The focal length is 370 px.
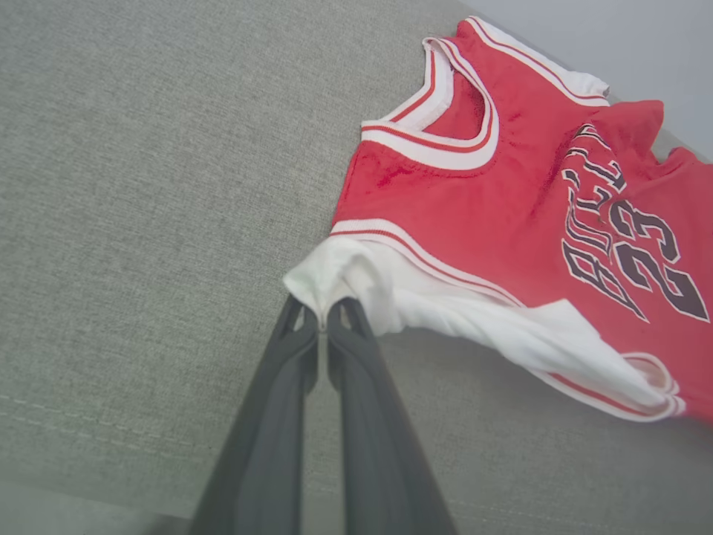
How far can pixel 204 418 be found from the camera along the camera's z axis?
149 mm

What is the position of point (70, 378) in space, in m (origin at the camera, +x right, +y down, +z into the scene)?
(-0.111, 0.043, 0.135)

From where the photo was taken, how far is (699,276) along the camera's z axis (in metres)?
0.31

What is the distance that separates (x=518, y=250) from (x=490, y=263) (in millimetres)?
28

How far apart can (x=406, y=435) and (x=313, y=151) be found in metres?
0.17

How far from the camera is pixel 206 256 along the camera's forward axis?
166mm

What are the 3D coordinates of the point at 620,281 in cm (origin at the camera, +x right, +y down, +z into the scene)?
(18.0, 0.9, 25.6)

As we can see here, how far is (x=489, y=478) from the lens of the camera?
0.631ft

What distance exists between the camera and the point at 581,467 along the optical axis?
0.710 feet

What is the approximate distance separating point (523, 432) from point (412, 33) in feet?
1.01

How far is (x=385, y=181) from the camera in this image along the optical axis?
0.701 ft

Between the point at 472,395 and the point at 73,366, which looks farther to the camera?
the point at 472,395

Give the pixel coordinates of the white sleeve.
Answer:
(382,286)

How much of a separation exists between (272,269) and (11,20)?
198 millimetres

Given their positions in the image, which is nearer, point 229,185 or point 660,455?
point 229,185

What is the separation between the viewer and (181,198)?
16.9 centimetres

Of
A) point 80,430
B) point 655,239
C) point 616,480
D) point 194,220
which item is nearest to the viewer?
point 80,430

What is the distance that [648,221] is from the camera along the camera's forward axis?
30.8cm
